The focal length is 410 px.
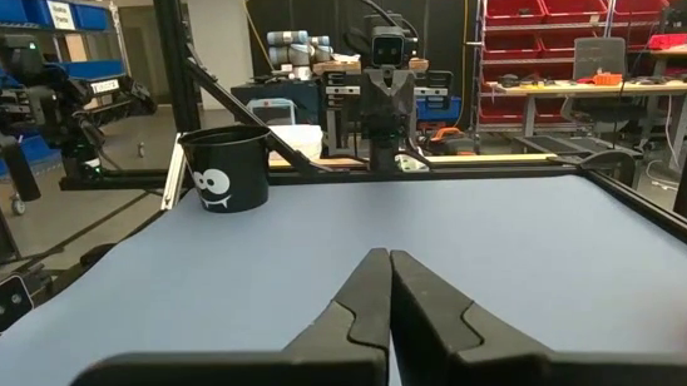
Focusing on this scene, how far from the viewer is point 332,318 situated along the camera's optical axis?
2.65 inches

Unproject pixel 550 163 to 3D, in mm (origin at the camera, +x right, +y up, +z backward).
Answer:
(404, 57, -772)

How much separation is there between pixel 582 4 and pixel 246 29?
11.274 ft

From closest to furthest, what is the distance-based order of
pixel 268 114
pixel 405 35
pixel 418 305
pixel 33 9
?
pixel 418 305
pixel 405 35
pixel 268 114
pixel 33 9

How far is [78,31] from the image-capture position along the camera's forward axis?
4.146 meters

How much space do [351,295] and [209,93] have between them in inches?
29.00

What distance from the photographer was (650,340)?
332 millimetres

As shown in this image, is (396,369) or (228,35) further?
(228,35)

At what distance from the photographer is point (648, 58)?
3632mm

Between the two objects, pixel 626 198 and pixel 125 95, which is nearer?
pixel 626 198

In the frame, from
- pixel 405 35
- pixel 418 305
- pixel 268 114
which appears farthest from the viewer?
pixel 268 114

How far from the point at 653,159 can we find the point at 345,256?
12.807 feet

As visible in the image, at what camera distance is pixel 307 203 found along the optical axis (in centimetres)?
66.7

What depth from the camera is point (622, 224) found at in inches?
21.08

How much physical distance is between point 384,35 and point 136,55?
4823 millimetres

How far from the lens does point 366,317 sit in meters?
0.067

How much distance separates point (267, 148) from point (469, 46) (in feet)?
12.741

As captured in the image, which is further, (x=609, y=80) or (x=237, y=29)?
(x=237, y=29)

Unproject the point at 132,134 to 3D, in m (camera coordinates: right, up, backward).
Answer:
(-2.221, 0.613, -4.300)

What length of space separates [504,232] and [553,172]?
0.920 feet

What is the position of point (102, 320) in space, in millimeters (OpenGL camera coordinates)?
(-237, -125, -399)

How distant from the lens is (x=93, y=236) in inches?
106.43

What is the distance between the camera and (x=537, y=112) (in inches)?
138.41
